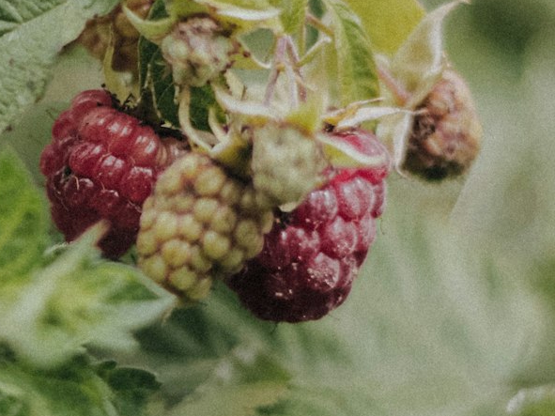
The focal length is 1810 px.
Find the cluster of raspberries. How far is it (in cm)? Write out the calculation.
Pixel: (211, 214)
Edges: (40, 163), (363, 256)
Span in pixels = √((363 - 40)² + (256 - 163)²) = 336 px
Actual span ≈ 3.6 cm
Depth = focal length · actual span / span in pixels = 1810 · 3.6 / 336 = 19.4 cm
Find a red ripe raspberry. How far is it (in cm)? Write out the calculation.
Pixel: (317, 243)
Edges: (261, 318), (385, 150)
Span in pixels = √((385 - 261)² + (318 - 150)²) = 209 px
Actual span ≈ 2.3 cm
Depth = focal length · actual span / span in pixels = 1810 · 2.3 / 209 = 19.9 cm
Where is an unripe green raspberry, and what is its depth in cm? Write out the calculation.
Pixel: (199, 226)
Edges: (162, 285), (231, 175)
Span in pixels = √((231 - 162)² + (285 - 175)²) = 130 px
Actual span ≈ 1.3 cm
Depth = focal length · actual span / span in pixels = 1810 · 1.3 / 130 = 18.1 cm
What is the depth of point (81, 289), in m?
0.174
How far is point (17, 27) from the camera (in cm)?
19.8
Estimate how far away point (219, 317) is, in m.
0.268
